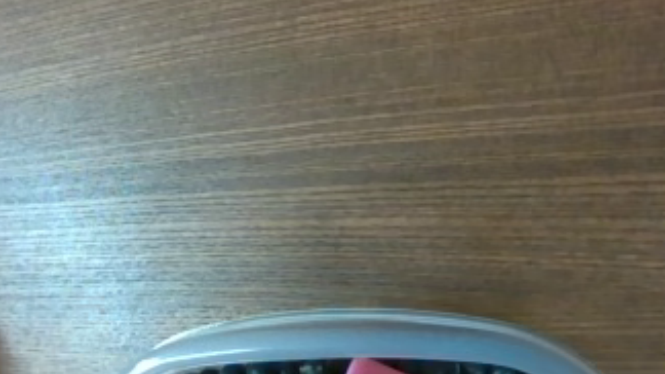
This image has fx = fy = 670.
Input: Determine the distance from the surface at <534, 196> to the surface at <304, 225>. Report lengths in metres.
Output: Roughly 0.086 metres.
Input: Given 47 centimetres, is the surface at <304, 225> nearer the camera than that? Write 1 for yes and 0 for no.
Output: 1
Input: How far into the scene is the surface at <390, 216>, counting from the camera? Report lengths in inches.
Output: That's 10.1 inches.
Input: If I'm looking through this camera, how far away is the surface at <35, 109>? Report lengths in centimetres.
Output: Estimated at 30.9 centimetres.
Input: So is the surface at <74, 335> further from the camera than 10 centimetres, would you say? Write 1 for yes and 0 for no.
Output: 1
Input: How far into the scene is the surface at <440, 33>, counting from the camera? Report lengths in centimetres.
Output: The depth is 25.9 centimetres.
